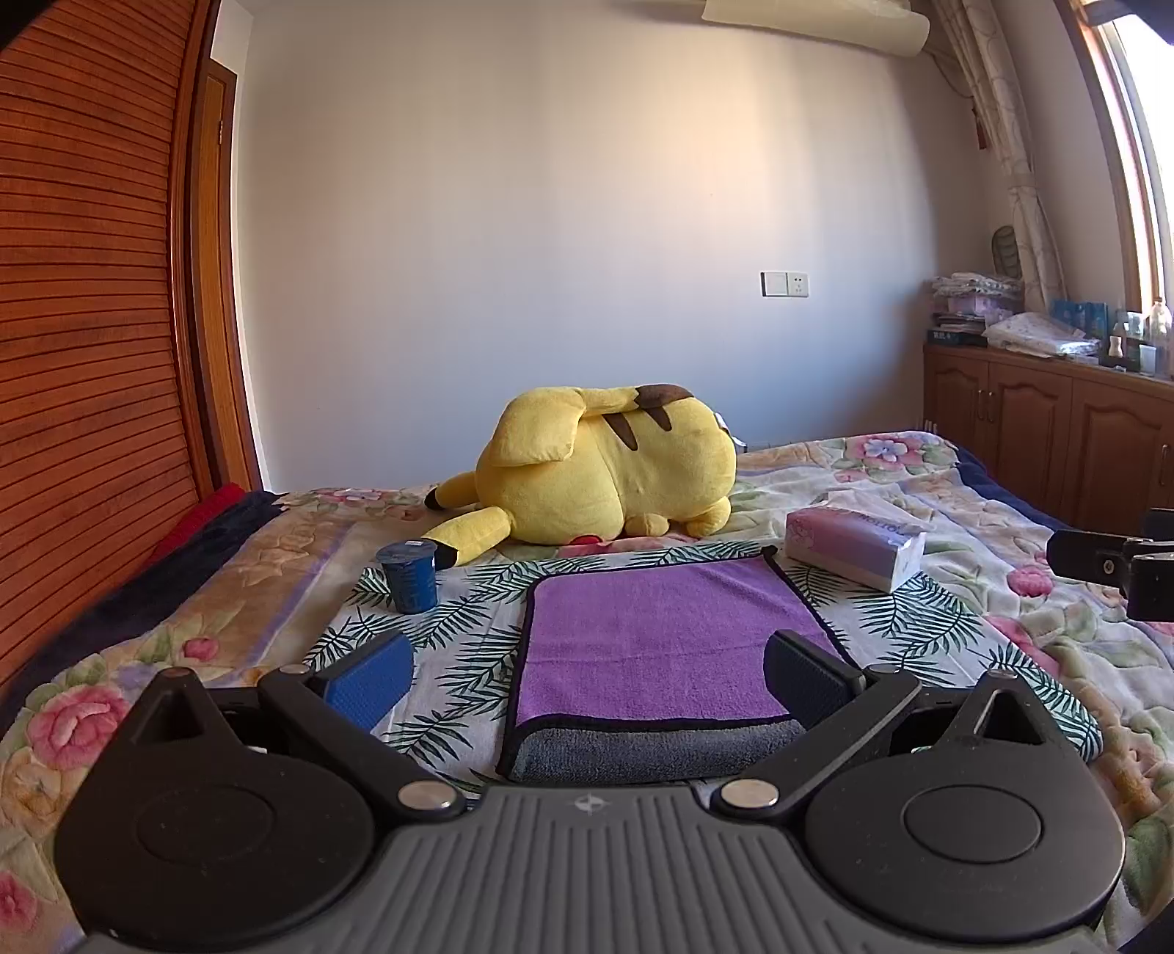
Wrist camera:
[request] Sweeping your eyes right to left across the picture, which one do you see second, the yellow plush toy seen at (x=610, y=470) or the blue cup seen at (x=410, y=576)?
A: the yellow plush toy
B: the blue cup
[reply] B
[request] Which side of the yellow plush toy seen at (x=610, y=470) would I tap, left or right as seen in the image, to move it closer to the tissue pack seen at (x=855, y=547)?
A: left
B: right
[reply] A
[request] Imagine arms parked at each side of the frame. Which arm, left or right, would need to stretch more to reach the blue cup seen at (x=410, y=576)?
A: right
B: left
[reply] A
